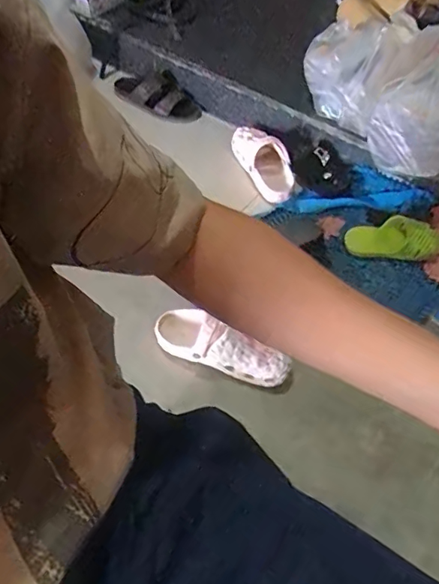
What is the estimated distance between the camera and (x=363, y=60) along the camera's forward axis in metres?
1.156

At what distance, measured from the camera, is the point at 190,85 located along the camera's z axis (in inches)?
55.34

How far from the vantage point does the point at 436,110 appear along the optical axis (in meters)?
1.049

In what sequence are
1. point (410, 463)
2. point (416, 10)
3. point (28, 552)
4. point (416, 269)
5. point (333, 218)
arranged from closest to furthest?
point (28, 552) → point (410, 463) → point (416, 269) → point (333, 218) → point (416, 10)

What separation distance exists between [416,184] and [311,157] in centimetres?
26.4

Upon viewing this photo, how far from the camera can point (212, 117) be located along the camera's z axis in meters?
1.408

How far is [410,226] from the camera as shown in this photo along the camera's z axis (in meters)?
1.102

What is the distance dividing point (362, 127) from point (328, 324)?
0.958 meters

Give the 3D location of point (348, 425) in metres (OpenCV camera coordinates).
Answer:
(0.226, 0.234, 0.858)

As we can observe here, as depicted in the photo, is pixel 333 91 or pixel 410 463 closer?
pixel 410 463

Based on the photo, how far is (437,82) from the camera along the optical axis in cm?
102.8

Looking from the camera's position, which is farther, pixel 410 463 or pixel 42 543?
pixel 410 463

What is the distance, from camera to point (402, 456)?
2.707 feet

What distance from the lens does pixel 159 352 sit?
0.968m

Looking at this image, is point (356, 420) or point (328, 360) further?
point (356, 420)

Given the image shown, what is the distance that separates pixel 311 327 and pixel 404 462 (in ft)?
1.954

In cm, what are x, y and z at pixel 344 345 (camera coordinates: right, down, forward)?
(8.6, 3.7, 33.7)

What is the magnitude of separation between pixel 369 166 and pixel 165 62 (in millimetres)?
665

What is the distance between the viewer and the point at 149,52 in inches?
55.79

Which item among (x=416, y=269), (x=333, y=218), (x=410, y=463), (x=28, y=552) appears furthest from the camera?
(x=333, y=218)

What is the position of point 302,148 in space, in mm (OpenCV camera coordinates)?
(214, -369, 1253)

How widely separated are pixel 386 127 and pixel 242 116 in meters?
0.413

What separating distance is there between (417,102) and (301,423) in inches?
30.35
